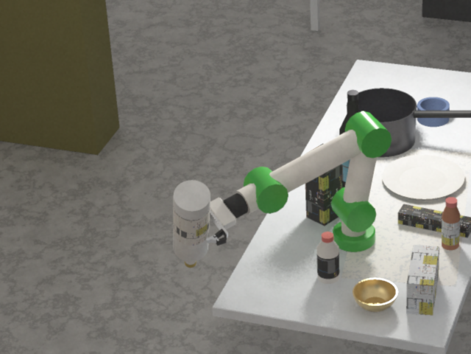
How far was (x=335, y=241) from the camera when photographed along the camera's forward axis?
384.6 centimetres

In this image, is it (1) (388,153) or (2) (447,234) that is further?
(1) (388,153)

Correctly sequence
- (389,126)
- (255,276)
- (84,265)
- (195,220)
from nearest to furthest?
(195,220), (255,276), (389,126), (84,265)

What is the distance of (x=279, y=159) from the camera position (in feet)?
18.243

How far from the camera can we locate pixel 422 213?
3898 millimetres

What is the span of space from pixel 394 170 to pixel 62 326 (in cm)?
129.0

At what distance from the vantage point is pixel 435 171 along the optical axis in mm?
4125

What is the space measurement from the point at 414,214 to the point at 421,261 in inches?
11.56

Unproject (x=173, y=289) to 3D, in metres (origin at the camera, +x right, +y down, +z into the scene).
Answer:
(-0.206, 0.371, 4.912)

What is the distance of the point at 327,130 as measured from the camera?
4350 millimetres

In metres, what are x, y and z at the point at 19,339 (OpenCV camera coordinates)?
(-0.688, 0.517, 4.732)

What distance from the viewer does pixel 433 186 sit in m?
4.060

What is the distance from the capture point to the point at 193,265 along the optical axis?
3765mm

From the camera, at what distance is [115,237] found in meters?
5.184

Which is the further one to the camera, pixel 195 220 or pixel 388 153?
pixel 388 153

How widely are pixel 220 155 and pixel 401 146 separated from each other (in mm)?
1500

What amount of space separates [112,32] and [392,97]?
246.2 centimetres
